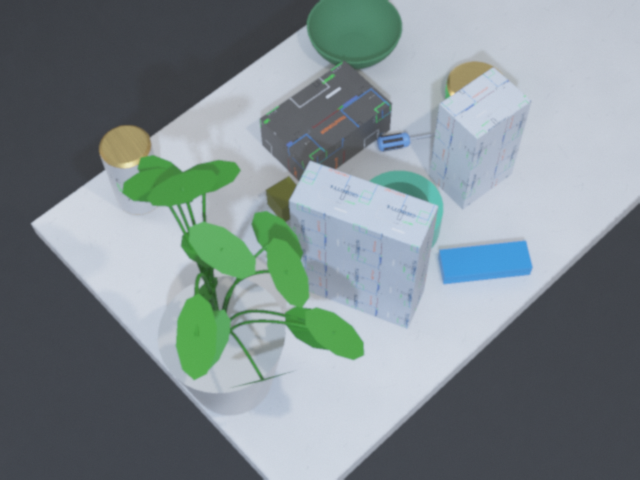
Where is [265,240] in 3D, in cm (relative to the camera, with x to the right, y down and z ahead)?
(-5.7, 0.1, 107.9)

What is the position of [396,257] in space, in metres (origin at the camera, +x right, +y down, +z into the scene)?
(0.086, 0.020, 1.156)

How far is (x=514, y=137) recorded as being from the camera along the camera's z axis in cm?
132.1

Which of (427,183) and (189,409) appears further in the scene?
(189,409)

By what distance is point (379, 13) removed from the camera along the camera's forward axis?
5.013 ft

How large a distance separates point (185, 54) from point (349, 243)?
131.9 cm

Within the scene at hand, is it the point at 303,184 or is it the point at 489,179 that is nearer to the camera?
the point at 303,184

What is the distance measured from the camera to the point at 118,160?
1.287m

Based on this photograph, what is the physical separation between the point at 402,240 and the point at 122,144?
40.3 centimetres

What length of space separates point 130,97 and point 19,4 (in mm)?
406

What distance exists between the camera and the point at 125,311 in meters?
1.318

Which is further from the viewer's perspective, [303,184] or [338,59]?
[338,59]

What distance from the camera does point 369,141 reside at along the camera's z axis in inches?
56.41

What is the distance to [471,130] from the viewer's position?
4.097 feet

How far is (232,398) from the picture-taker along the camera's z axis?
1155 millimetres

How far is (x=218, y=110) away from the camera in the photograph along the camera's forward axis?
1.476 meters

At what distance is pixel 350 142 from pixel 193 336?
2.005 feet
